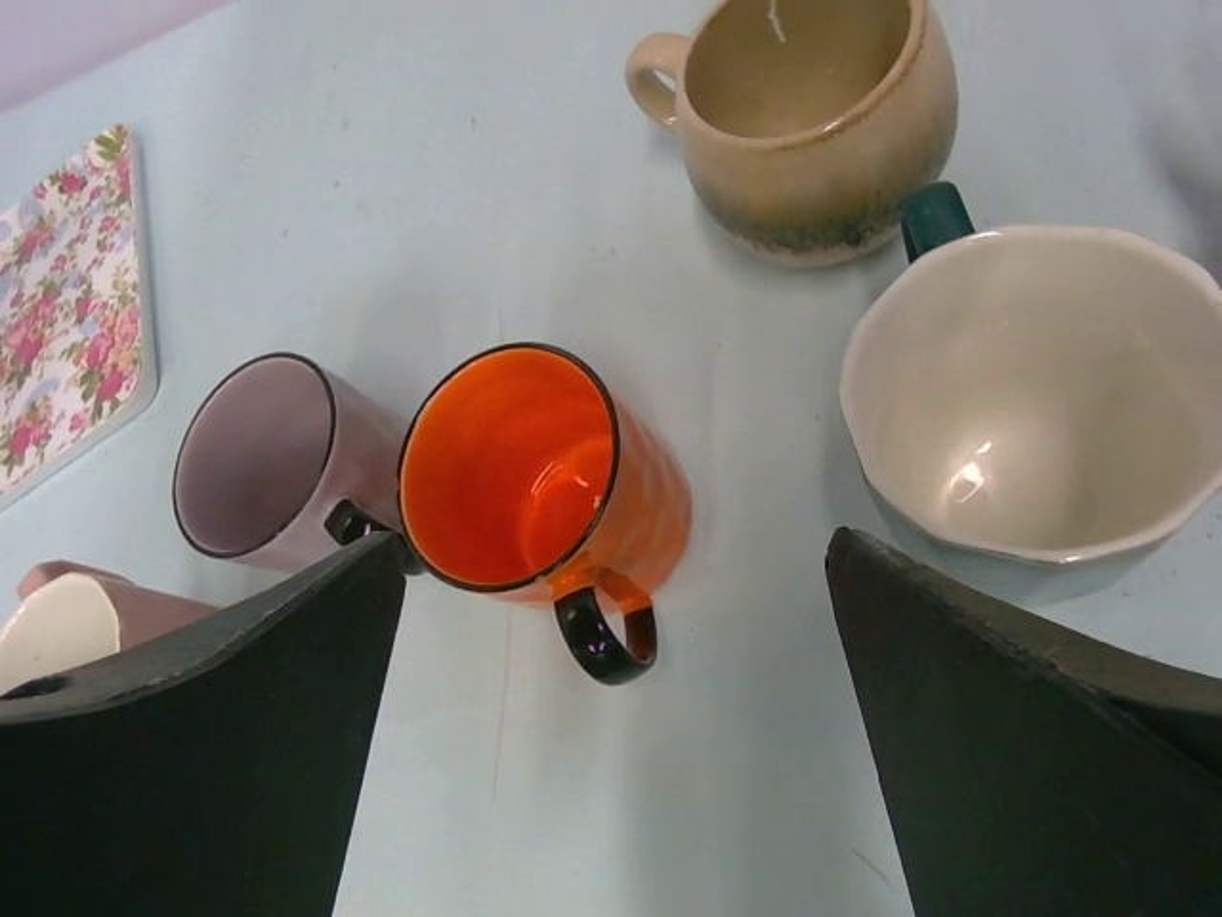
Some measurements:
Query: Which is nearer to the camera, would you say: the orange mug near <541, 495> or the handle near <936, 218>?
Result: The handle
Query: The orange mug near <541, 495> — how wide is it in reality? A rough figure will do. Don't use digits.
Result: Seven centimetres
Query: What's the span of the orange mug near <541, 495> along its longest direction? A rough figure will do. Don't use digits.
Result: Eleven centimetres
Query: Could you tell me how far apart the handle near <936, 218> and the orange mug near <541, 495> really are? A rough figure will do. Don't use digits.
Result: Nineteen centimetres
